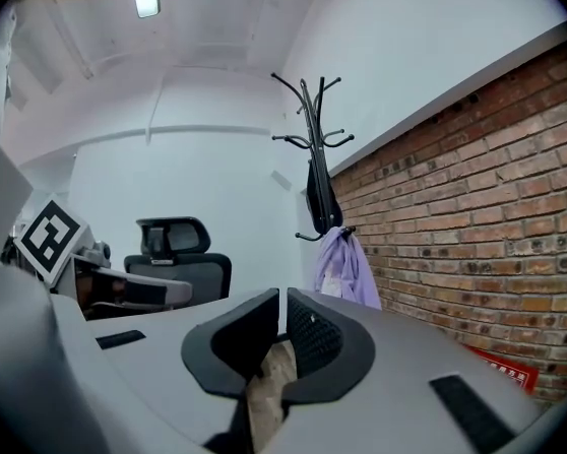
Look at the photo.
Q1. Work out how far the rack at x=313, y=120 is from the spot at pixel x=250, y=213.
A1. 0.97 meters

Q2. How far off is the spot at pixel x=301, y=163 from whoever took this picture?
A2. 1.23 meters

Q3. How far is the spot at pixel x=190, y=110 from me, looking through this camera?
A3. 1.16 meters

